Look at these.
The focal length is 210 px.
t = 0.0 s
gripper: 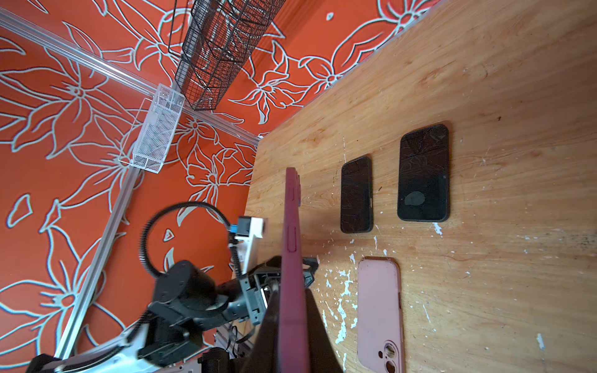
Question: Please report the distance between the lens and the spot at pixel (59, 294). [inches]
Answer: 23.1 inches

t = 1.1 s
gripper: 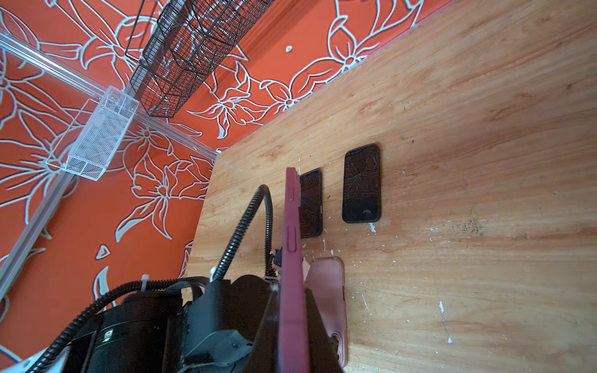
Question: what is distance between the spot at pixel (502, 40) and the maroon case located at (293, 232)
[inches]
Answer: 19.0 inches

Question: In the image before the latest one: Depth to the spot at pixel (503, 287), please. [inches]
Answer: 9.5 inches

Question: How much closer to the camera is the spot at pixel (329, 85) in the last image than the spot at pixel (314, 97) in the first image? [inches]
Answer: 5.3 inches

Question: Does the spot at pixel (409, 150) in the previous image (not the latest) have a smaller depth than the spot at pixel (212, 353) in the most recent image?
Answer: no

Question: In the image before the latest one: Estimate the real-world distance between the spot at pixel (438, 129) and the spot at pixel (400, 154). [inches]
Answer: 2.7 inches

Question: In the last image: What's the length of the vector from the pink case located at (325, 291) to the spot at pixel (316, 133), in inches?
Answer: 14.3 inches

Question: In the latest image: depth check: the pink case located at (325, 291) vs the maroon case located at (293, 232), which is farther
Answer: the pink case

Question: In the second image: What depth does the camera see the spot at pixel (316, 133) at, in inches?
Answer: 22.6 inches

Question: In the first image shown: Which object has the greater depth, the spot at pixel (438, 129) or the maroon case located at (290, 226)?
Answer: the spot at pixel (438, 129)

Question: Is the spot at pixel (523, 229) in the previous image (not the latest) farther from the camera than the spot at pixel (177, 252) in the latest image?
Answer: no

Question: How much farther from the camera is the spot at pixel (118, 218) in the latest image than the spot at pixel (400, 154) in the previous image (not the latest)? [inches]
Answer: 13.3 inches

